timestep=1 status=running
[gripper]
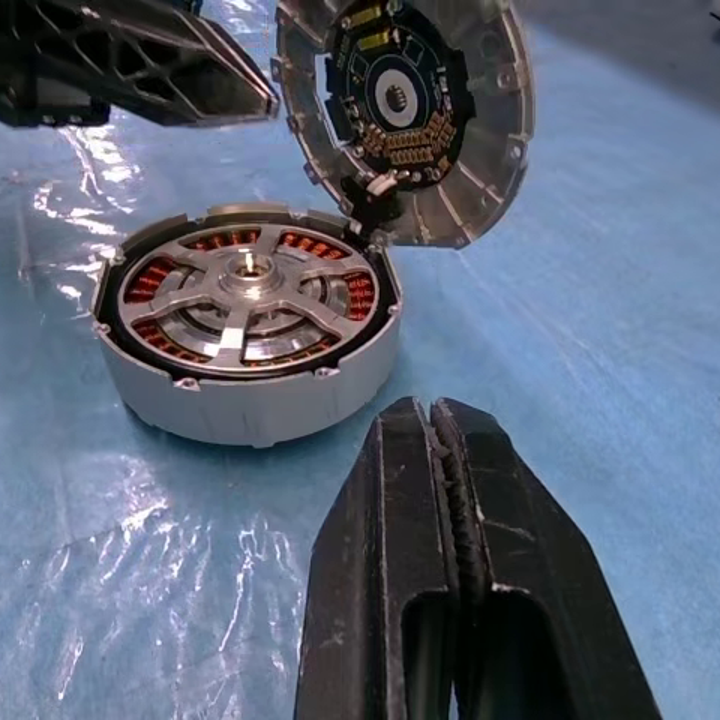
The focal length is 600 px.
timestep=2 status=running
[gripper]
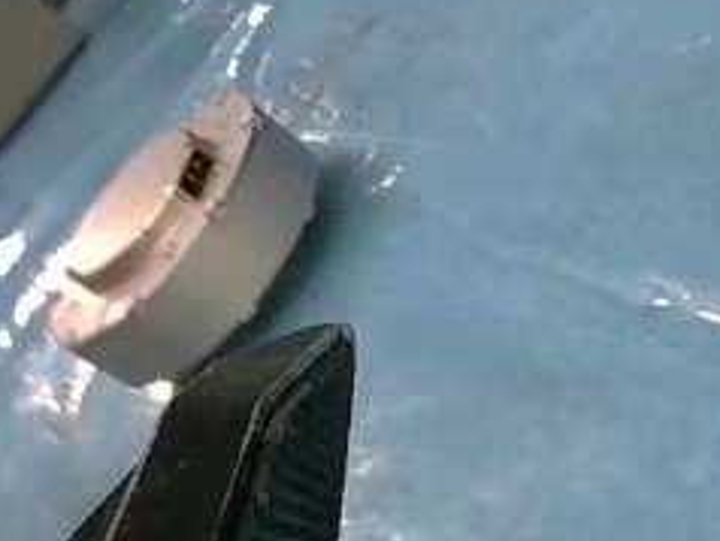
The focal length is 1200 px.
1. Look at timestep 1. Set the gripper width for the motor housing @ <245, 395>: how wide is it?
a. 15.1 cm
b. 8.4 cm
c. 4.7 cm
b
